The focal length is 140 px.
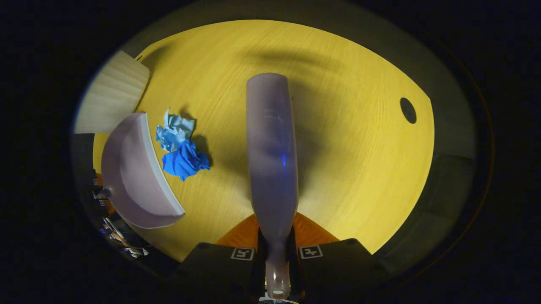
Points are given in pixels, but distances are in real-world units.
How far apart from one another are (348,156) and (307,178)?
7.2cm

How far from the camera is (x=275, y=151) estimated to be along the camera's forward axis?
0.319ft

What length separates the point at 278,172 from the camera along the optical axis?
0.097m

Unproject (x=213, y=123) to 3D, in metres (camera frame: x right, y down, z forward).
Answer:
(-0.089, -0.060, 0.177)

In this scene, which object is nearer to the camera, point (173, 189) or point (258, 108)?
point (258, 108)

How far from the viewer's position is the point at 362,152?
0.175 meters

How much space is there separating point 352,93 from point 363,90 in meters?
0.033

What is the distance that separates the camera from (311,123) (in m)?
0.172

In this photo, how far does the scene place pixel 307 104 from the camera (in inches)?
6.70

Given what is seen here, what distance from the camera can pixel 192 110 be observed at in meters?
0.174

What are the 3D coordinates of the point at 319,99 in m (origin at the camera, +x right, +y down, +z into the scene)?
(0.068, -0.098, 0.170)

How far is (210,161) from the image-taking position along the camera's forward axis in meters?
0.177

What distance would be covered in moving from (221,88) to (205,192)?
186mm

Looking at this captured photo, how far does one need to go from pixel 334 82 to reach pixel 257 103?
15.9 cm

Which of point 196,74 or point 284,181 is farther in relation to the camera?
point 196,74

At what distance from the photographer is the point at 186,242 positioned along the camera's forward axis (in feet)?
0.609

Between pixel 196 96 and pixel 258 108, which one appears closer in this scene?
pixel 258 108

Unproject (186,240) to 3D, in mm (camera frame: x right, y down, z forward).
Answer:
(-185, 197, 186)

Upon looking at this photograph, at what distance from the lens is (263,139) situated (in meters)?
0.098

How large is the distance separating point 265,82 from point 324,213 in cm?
20.7

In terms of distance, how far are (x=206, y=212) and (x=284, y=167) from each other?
173 mm
